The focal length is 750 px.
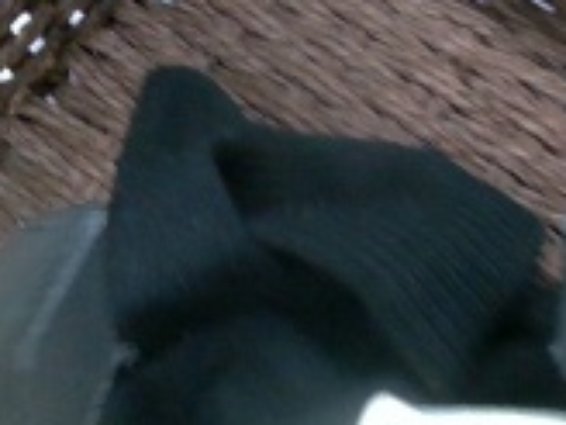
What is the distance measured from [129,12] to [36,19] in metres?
0.033

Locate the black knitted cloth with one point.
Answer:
(322,236)

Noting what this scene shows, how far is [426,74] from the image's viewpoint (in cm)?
19.4

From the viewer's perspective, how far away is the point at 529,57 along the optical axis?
19.4 centimetres

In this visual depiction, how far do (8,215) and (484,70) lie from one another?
127 mm

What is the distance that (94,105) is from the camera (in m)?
0.198

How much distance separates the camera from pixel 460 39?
0.197 meters

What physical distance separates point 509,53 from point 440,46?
0.058ft

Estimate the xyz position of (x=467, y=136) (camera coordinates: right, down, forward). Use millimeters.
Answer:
(46, -19, 188)

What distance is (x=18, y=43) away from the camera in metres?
0.178

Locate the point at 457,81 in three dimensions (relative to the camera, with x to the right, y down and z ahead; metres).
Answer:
(0.045, -0.034, 0.192)

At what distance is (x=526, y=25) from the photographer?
196mm

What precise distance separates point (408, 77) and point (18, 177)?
104 millimetres

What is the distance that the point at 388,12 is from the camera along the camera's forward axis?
0.660 ft

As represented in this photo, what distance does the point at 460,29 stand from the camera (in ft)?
0.650
